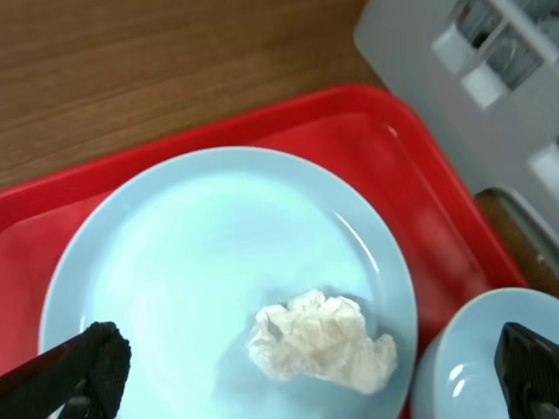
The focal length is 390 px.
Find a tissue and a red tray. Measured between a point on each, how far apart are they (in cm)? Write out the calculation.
Tissue: at (310, 341), depth ≈ 20.5 cm
Red tray: at (348, 127), depth ≈ 27.1 cm
Difference in the image plane ≈ 13.0 cm
Depth difference = 27.1 - 20.5 = 6.6 cm
Distance = √(difference in the image plane² + depth difference²) = √(13.0² + 6.6²) = 14.6 cm
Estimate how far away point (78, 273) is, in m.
0.190
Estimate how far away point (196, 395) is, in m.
0.192
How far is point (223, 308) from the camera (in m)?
0.210
